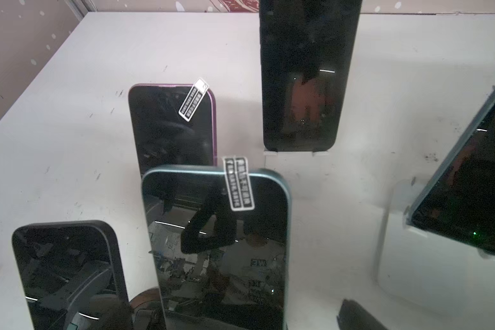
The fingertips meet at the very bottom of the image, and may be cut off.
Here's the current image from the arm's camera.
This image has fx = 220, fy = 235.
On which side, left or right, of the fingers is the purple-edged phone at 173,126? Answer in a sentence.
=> From the hand's current position, the purple-edged phone at 173,126 is to the left.
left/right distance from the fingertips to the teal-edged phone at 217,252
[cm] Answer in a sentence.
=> The left/right gap between the gripper fingers and the teal-edged phone at 217,252 measures 1 cm to the left.
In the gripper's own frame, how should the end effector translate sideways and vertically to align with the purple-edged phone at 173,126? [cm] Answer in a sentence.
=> Aligning the claw with the purple-edged phone at 173,126 in gripper coordinates takes 5 cm to the left and 5 cm up.
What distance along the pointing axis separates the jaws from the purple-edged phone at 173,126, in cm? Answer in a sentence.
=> The approach depth from the fingertips to the purple-edged phone at 173,126 is about 11 cm.
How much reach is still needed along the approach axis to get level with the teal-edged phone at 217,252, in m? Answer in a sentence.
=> The remaining forward travel before the fingers are even with the teal-edged phone at 217,252 is 0.02 m.
